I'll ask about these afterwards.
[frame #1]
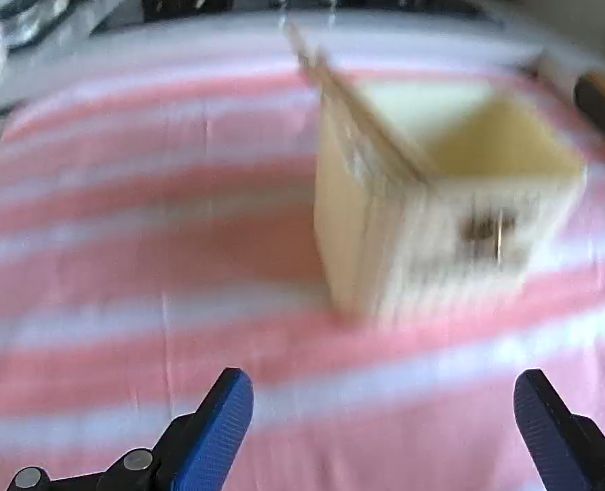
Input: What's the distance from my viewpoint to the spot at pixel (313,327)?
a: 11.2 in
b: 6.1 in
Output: a
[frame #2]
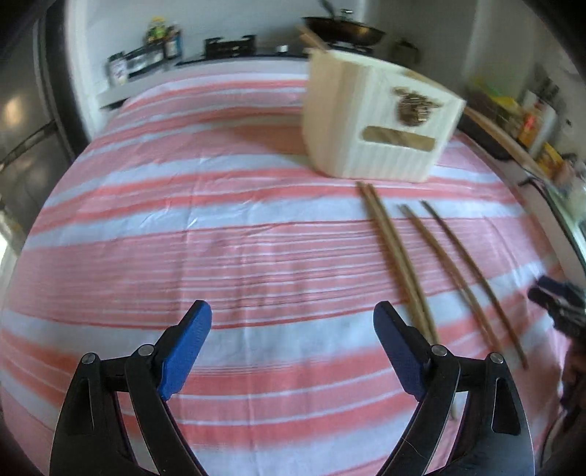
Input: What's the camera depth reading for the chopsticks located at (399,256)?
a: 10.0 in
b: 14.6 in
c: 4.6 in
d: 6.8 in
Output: d
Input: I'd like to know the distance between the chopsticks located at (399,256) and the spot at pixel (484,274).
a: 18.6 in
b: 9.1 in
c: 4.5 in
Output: c
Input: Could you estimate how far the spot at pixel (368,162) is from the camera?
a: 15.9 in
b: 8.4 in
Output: b
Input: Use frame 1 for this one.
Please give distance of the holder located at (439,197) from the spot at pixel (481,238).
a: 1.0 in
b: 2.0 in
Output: b
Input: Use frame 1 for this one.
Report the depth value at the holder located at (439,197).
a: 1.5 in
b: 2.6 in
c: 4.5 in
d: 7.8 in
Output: d
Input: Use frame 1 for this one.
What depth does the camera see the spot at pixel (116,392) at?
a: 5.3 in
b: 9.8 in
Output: b
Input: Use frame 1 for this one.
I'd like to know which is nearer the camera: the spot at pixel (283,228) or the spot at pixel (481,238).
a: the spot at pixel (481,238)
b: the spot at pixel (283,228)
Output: a
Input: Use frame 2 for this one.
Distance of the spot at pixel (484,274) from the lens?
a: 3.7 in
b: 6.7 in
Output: b
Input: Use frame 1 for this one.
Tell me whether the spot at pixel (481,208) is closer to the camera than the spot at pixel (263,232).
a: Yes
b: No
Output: a
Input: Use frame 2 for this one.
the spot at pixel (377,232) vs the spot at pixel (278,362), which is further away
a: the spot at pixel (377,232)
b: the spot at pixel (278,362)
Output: a
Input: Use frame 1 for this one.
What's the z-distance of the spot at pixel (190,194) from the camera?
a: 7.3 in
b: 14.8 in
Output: b
